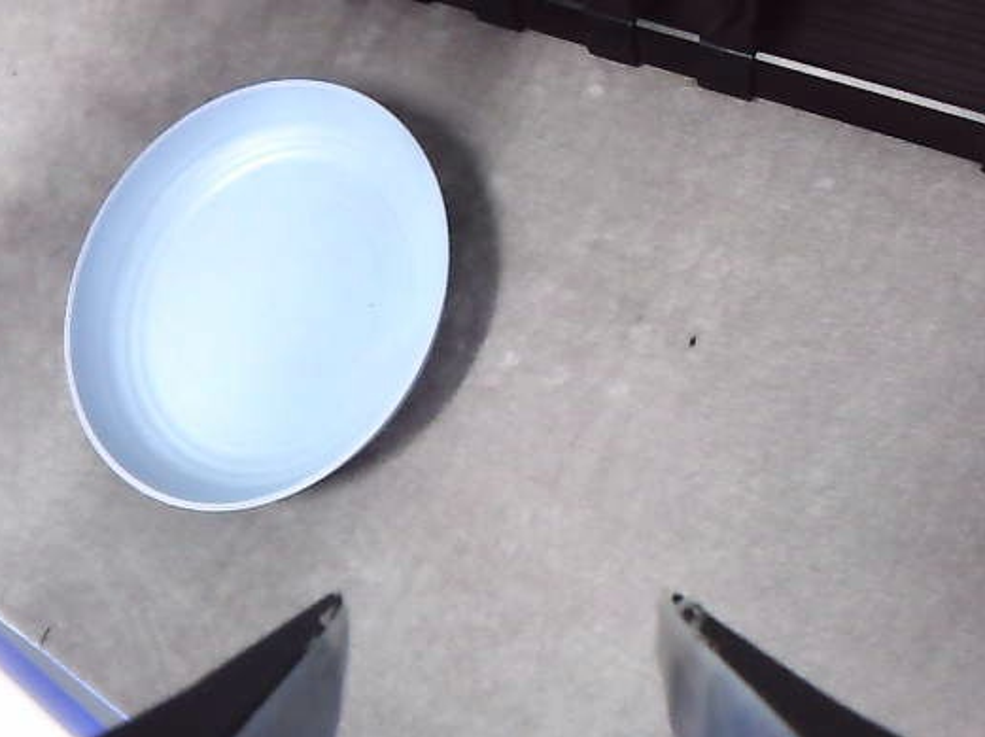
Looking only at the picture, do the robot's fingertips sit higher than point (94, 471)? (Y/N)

N.

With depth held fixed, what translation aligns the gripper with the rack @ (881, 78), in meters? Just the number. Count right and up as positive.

[0.134, 0.086]

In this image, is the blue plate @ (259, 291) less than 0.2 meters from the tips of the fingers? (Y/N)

N.

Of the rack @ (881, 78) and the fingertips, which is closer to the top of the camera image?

The rack @ (881, 78).

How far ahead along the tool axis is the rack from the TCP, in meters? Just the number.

0.227

